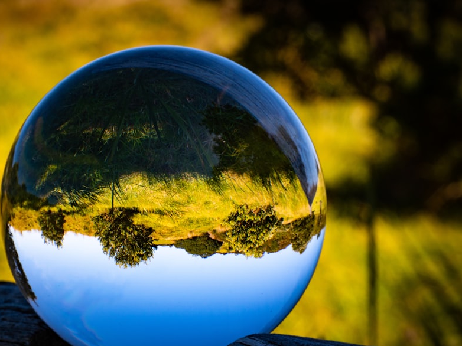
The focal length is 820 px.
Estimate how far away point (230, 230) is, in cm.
19.9
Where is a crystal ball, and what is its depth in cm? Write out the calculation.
Position in the image: (163, 206)
Endpoints: (21, 289), (302, 126)
Size in pixels = sqrt((302 - 21)^2 + (289 - 126)^2) = 325 px
Actual size: about 8.0 cm
Depth = focal length * actual size / size in pixels = 820 * 8.0 / 325 = 20.2 cm
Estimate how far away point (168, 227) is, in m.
0.197
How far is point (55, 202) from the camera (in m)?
0.204
